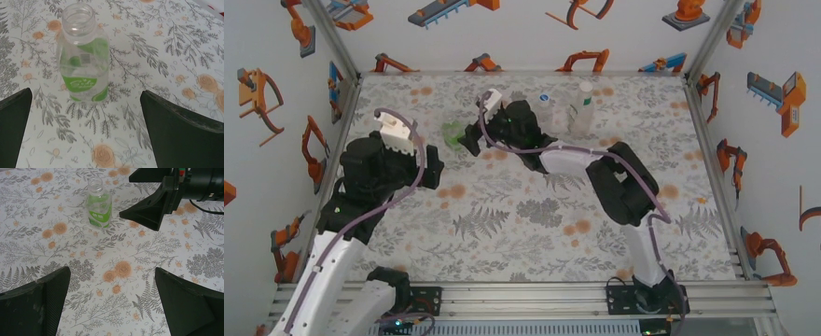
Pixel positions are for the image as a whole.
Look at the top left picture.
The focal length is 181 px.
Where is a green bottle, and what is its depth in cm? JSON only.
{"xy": [82, 53], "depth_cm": 17.7}
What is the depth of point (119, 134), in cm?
25.4
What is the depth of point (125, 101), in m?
0.278
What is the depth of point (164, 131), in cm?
10.4
